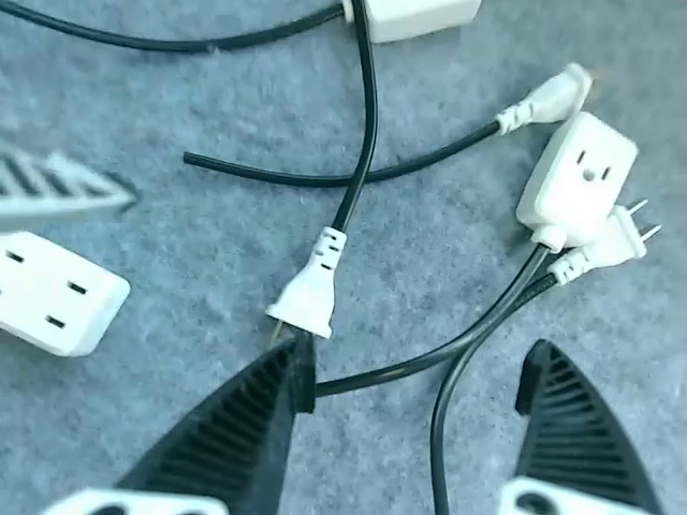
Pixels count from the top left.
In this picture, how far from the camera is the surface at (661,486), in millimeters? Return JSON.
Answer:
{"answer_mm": 185}
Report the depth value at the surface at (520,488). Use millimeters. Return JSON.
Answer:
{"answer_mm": 74}
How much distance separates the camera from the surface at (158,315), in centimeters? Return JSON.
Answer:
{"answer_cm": 17.1}
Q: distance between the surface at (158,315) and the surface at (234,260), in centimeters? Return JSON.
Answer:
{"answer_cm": 3.3}
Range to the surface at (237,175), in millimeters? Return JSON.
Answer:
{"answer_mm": 181}
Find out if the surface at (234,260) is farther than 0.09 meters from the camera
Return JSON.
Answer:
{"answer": true}
